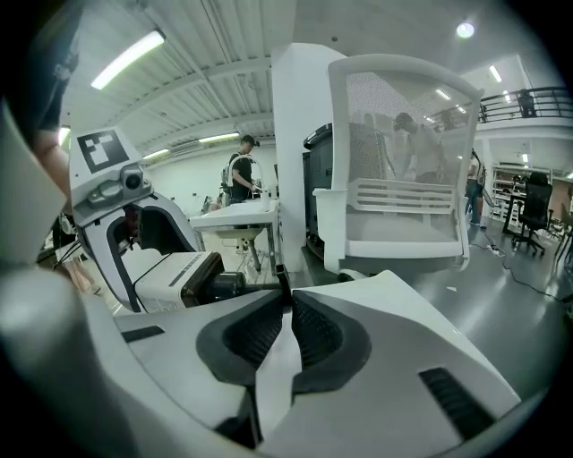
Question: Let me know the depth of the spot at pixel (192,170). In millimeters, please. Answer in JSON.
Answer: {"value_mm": 4058}

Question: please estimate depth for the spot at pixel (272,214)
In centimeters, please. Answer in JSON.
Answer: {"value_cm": 66.1}

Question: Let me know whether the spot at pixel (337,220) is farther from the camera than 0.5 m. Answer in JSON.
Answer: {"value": false}

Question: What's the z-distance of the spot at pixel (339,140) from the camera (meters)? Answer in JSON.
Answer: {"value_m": 0.299}

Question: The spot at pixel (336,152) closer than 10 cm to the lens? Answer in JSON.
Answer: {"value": false}

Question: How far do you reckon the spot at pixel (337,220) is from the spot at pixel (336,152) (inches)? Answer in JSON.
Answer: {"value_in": 7.1}

